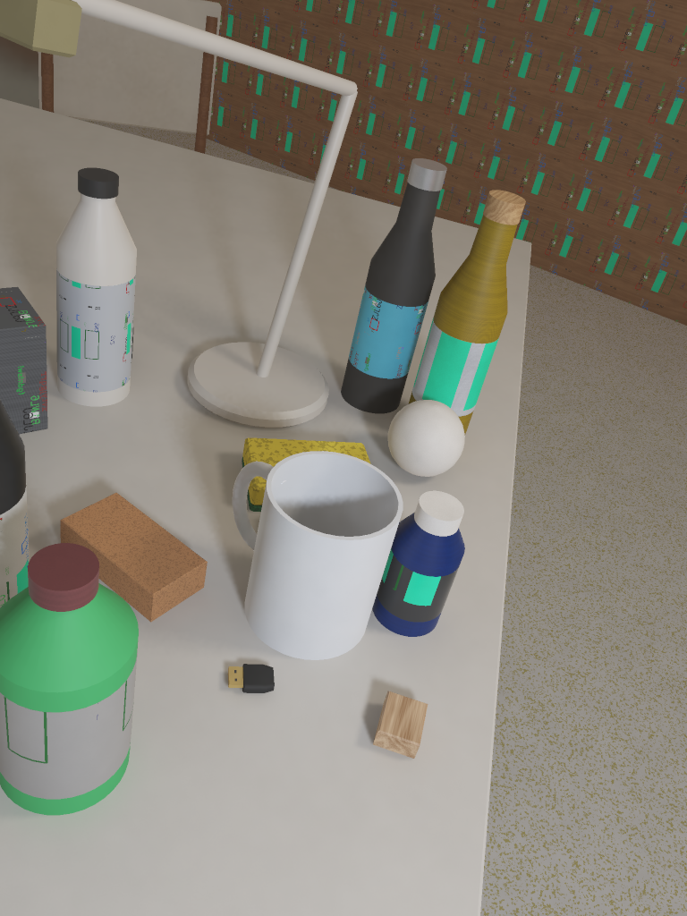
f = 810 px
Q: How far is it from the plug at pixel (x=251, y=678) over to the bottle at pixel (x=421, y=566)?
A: 12.8cm
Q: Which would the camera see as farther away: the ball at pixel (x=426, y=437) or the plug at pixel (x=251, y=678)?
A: the ball
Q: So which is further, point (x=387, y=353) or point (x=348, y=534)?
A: point (x=387, y=353)
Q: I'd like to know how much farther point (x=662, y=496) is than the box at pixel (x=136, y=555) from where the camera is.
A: 163.8cm
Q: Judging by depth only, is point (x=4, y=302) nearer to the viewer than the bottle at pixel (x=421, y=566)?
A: no
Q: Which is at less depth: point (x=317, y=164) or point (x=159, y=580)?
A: point (x=159, y=580)
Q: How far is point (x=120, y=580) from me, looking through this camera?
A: 53.0cm
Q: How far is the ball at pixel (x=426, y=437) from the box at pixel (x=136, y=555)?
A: 26.0cm
